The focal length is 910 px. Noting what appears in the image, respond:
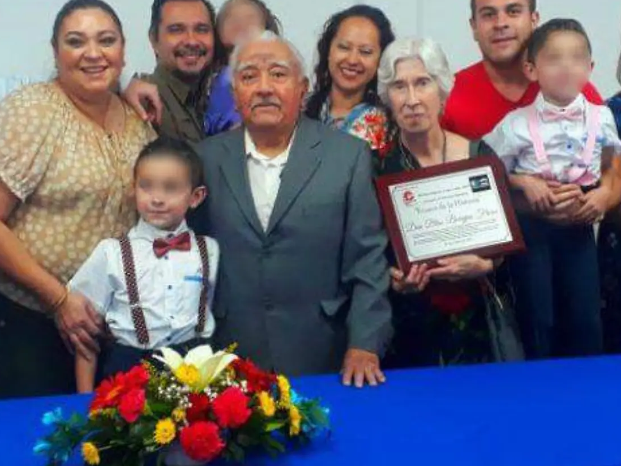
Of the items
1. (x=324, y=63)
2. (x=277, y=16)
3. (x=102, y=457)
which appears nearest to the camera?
(x=102, y=457)

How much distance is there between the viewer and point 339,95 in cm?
307

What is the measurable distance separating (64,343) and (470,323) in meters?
1.27

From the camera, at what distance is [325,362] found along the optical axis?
105 inches

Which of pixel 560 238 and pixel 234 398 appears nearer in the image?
pixel 234 398

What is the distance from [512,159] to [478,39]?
1.86ft

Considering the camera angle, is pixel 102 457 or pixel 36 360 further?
pixel 36 360

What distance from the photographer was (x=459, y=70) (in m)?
4.00

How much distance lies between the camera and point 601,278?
11.0ft

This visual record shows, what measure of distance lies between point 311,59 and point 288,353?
1.71 metres

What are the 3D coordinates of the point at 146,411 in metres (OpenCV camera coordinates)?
(-0.33, 0.36, 1.84)

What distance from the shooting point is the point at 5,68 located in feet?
12.4

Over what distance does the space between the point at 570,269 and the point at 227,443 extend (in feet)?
5.11

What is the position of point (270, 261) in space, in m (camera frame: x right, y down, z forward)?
(-0.11, 0.08, 2.56)

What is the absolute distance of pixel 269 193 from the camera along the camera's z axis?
262 cm

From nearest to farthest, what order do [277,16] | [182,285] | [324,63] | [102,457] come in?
[102,457], [182,285], [324,63], [277,16]

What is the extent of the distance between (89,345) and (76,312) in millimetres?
114

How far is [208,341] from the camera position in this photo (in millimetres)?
2658

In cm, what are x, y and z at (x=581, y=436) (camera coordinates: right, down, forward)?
(60, 45, 202)

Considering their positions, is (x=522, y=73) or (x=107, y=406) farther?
(x=522, y=73)

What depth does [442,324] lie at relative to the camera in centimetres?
290

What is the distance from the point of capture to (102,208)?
270cm

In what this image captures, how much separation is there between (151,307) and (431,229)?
0.85 m
